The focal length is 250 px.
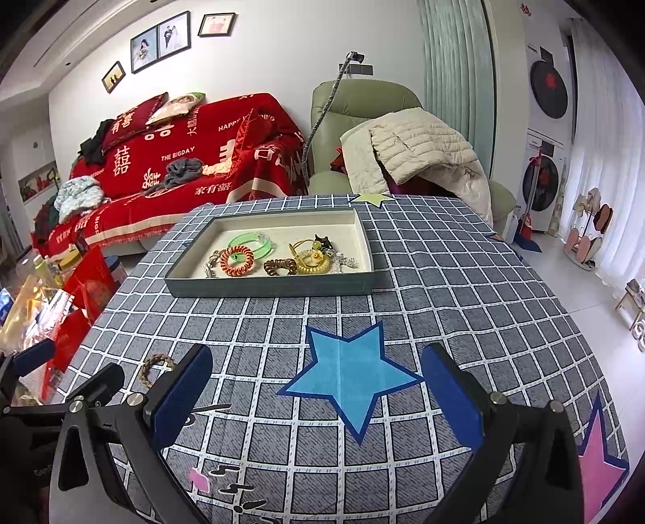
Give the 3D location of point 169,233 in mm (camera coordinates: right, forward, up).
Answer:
(-343, 507, 98)

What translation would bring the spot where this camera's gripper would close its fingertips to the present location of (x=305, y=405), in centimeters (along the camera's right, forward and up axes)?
(-1.0, 7.2, -8.0)

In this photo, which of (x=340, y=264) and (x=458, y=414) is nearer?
(x=458, y=414)

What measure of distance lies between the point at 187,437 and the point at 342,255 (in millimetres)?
313

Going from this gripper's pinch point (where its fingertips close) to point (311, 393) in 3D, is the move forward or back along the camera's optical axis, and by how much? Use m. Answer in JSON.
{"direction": "forward", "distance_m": 0.081}

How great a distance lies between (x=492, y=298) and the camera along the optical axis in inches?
11.24

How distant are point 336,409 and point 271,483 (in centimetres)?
8.8

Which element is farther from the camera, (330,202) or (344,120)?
(344,120)

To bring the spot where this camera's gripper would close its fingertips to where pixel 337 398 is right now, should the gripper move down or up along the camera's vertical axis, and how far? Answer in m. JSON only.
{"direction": "down", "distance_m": 0.075}

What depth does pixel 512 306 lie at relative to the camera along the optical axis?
266 mm

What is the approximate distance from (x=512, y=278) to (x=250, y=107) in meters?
1.78

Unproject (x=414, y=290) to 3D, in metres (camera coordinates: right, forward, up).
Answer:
(0.132, 0.313, -0.020)

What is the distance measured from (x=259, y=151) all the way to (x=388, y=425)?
43.63 inches

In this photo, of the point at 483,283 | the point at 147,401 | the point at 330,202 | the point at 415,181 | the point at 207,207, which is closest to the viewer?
the point at 147,401

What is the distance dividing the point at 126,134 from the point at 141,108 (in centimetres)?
25.3

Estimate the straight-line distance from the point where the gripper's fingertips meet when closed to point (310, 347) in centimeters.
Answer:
13.1

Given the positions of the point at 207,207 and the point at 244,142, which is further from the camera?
the point at 244,142

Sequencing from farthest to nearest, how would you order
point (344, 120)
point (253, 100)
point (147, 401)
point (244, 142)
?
point (253, 100) > point (344, 120) > point (244, 142) > point (147, 401)

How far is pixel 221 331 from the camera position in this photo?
277 mm

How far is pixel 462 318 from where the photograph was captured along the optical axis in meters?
0.27

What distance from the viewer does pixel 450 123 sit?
3.976ft

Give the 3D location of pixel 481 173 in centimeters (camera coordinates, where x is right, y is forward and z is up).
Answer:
(69.4, 80.3, 42.8)

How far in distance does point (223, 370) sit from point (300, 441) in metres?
0.11

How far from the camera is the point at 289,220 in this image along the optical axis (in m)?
0.48

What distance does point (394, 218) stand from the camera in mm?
498

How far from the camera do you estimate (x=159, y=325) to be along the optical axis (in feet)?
0.94

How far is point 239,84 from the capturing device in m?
1.45
